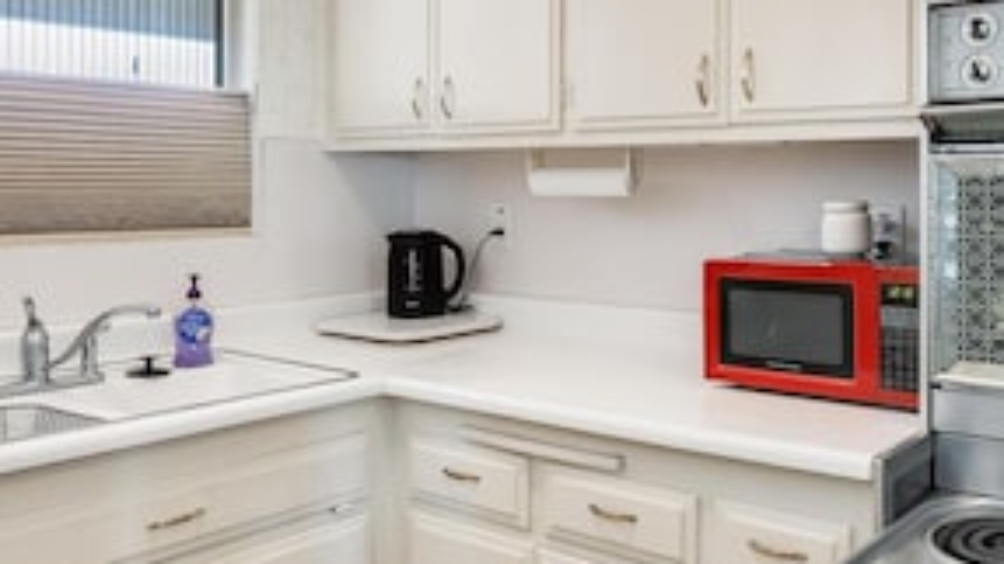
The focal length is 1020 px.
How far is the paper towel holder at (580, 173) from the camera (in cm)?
261.7
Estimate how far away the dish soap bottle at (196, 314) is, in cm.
245.9
